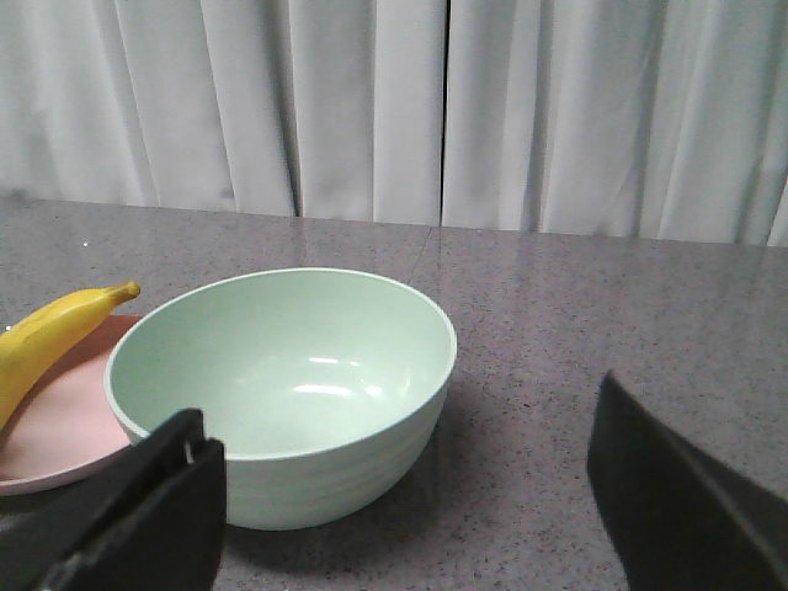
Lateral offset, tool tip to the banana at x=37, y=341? 27.4 centimetres to the left to line up with the banana at x=37, y=341.
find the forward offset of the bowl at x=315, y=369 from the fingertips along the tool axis Around 29.5 centimetres forward.
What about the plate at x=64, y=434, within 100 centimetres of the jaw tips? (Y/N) Y.
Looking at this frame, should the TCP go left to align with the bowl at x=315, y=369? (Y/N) Y.
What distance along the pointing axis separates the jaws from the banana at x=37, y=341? Estimated 32.0 centimetres.
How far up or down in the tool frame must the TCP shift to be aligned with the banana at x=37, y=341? The gripper's vertical error to the banana at x=37, y=341, expressed in its own frame, is 13.6 centimetres down.
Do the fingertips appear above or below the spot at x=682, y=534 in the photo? The fingertips appear above the spot at x=682, y=534 in the photo.
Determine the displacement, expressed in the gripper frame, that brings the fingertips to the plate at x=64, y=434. Measured from the fingertips in the gripper's frame, the plate at x=64, y=434 lies 23.1 centimetres to the left, 17.7 centimetres down and 26.1 centimetres forward.
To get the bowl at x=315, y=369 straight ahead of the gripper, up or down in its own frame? To aim directly at the bowl at x=315, y=369, the end effector must shift, in its own frame, down.
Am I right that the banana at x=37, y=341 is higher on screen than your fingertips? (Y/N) Y.
